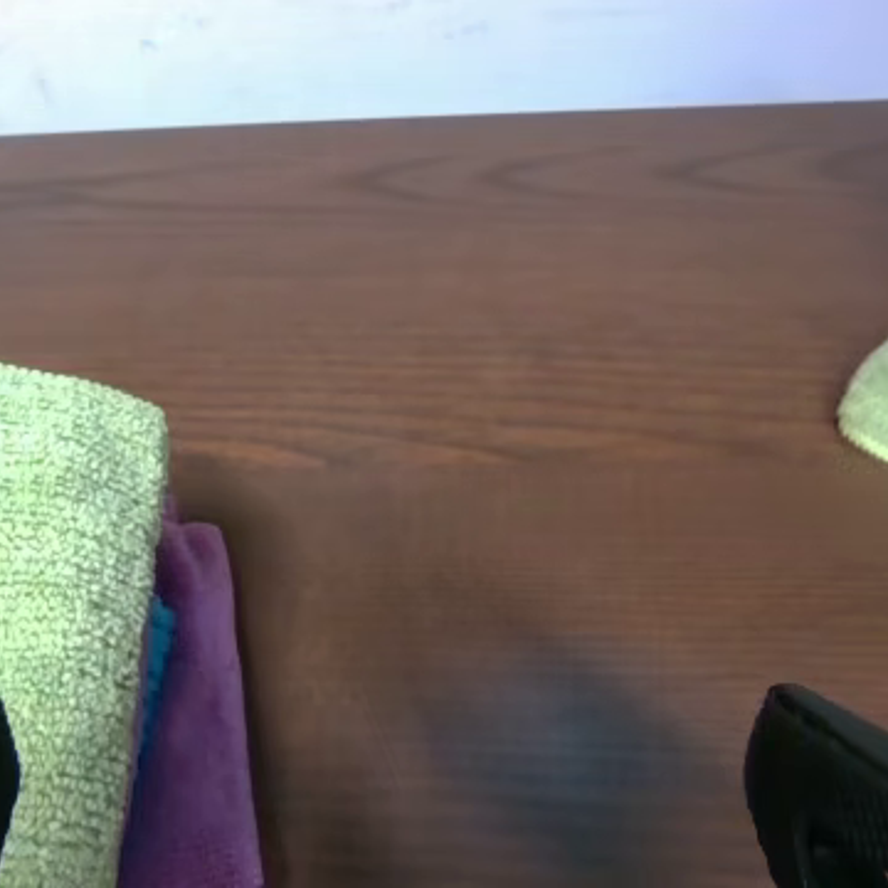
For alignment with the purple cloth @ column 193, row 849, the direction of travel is left.
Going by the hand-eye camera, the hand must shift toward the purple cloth down.
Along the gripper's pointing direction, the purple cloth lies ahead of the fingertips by 6 centimeters.
